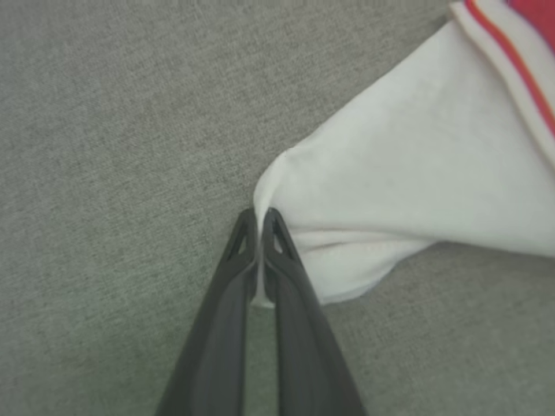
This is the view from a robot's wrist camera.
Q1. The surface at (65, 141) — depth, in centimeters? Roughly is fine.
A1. 10 cm

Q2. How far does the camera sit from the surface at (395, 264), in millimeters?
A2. 98 mm

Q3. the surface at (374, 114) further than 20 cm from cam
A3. No

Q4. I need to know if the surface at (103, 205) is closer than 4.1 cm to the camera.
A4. No

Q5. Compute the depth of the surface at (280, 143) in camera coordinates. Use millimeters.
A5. 100 mm

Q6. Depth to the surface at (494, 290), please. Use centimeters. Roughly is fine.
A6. 10 cm

